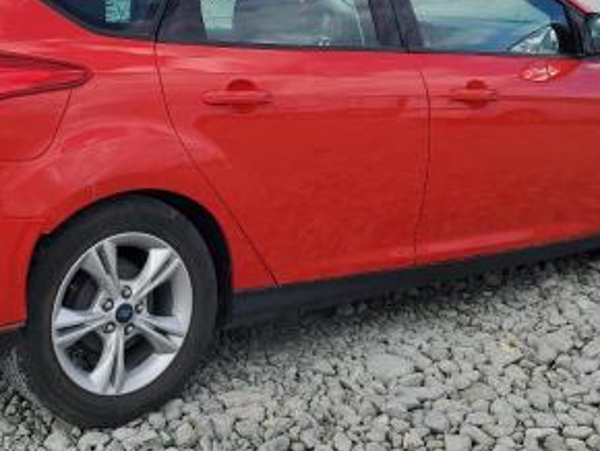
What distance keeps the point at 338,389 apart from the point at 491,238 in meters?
1.02

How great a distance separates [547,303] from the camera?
186 inches

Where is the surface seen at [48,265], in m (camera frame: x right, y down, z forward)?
(-0.76, 0.12, 3.19)

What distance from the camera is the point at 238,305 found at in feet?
12.2

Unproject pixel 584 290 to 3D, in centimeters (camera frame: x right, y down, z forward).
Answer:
(125, 28, 490)

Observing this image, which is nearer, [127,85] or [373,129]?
[127,85]

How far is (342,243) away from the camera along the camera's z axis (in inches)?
155

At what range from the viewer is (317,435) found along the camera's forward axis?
3.50 meters

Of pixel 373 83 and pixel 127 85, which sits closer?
pixel 127 85

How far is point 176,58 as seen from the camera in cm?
340

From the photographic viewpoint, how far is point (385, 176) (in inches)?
156

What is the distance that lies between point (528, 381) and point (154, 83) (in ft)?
5.67

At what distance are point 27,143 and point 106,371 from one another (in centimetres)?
80

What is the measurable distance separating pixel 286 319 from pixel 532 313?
103 cm

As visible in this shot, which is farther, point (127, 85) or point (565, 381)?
point (565, 381)

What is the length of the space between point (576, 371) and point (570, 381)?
10 cm

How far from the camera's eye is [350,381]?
3.90 meters

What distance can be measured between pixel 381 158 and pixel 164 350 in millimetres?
1069

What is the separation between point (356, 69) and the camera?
3.83 meters

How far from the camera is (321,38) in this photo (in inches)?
150

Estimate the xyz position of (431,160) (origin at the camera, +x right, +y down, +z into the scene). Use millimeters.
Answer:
(491, -248, 4081)
